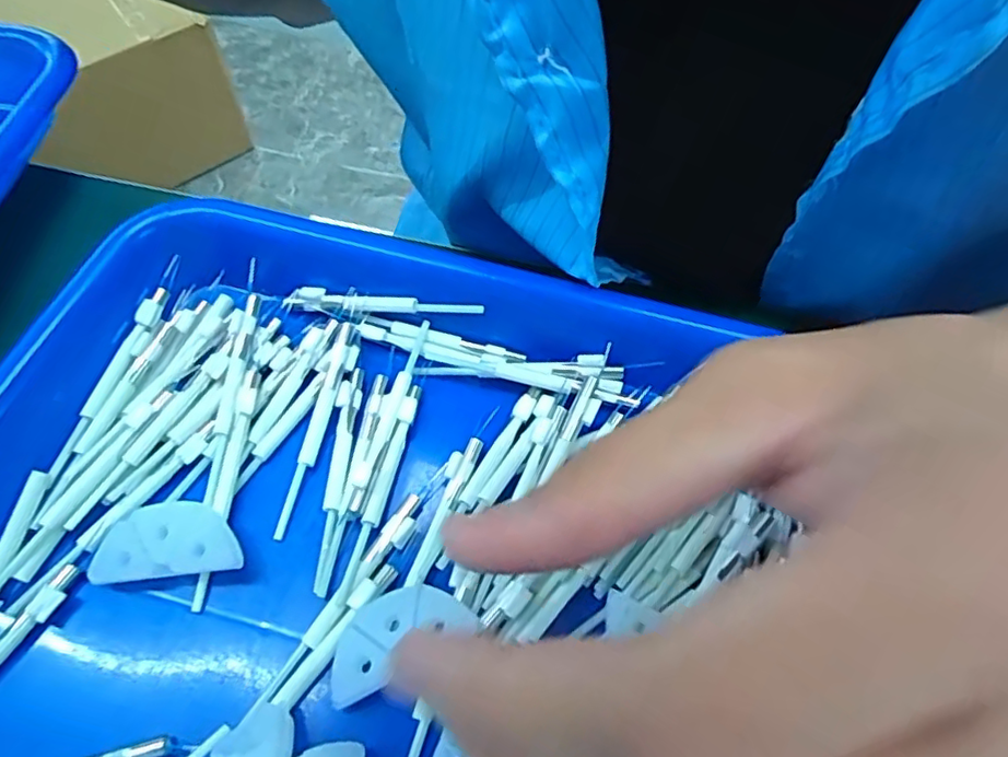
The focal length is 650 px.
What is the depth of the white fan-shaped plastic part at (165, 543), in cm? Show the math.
Opposite edges: (86, 571), (243, 553)
Physical size ≈ 4.3 cm
Apparent size = √((243 − 86)² + (571 − 553)²) = 158 px
Distance from the camera = focal length × physical size ÷ apparent size = 650 × 4.3 ÷ 158 = 17.7 cm
